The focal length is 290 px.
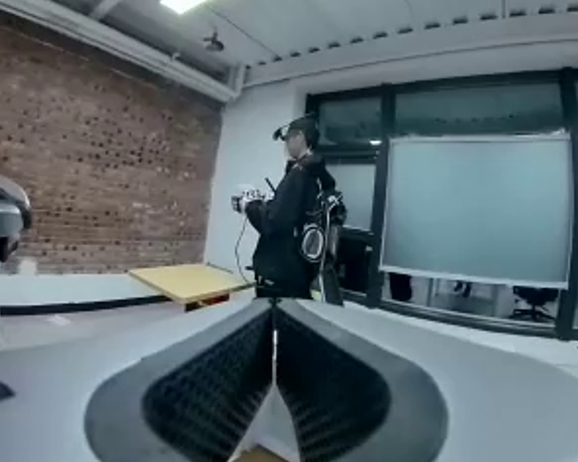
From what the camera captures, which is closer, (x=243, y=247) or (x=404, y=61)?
(x=404, y=61)

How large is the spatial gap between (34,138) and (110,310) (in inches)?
70.12

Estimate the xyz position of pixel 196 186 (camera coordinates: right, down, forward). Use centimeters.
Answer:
(-112.0, -50.8, 350.2)

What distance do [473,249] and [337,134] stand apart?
1805mm

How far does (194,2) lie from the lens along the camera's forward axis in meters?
1.53

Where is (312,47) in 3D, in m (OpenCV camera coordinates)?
(0.260, -1.841, 2.638)

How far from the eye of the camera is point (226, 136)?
3.58 metres

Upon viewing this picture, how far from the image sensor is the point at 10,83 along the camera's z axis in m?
1.68

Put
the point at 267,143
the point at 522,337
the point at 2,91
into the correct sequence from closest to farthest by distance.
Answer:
the point at 2,91
the point at 522,337
the point at 267,143

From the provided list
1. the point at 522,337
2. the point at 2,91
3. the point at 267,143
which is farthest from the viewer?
the point at 267,143

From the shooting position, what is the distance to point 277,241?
1635 millimetres

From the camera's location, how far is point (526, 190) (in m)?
2.18

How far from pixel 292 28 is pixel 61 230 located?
9.343ft

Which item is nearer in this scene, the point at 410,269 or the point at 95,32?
the point at 95,32

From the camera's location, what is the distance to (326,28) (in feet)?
7.46

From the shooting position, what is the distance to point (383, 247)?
2906 millimetres

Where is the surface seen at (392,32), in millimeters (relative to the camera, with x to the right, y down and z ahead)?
(975, -1735, 2208)

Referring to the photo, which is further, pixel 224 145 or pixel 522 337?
pixel 224 145

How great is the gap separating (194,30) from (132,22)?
67.0 cm

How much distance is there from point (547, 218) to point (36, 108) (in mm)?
4437

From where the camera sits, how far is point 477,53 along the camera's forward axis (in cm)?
197.8

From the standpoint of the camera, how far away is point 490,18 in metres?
1.77

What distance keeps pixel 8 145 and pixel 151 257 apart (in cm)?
182.1
